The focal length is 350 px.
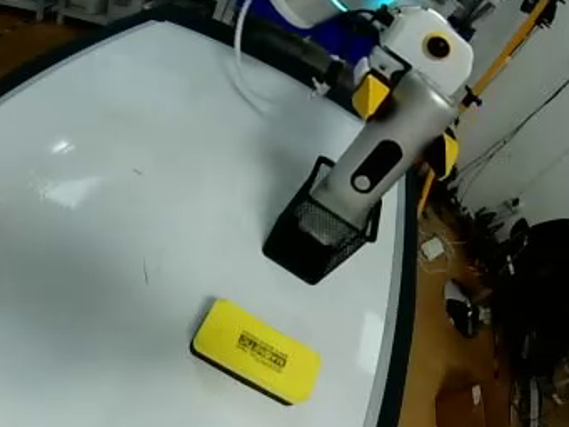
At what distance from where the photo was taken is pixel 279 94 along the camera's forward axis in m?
0.618

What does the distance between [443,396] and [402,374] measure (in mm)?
1345

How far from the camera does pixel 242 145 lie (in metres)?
0.470

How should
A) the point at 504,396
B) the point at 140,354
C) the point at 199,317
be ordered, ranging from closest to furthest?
the point at 140,354 → the point at 199,317 → the point at 504,396

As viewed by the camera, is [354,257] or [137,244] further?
[354,257]

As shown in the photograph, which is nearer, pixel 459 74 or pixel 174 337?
pixel 174 337

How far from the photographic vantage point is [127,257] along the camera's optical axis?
294 mm

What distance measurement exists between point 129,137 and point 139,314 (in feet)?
0.743

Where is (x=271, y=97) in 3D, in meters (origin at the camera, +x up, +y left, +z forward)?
(0.203, 0.016, 0.595)

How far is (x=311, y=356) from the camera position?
0.290 m

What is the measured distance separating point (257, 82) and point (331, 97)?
17.8 centimetres

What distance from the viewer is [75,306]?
0.245 m

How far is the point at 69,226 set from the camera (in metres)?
0.285

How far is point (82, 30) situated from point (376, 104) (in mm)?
2544

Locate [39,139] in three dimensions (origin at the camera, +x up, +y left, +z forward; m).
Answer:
(0.102, 0.272, 0.331)

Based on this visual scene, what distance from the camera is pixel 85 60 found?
46.0cm

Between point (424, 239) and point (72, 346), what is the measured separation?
2155 mm

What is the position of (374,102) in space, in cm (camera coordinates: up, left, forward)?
(8.4, -6.9, 25.0)

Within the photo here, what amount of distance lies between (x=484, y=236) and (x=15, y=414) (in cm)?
288.3

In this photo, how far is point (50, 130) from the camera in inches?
13.61

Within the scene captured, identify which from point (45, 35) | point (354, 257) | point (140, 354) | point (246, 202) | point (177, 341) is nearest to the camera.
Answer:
point (140, 354)

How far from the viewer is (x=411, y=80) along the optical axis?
23.9cm

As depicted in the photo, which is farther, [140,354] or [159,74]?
[159,74]
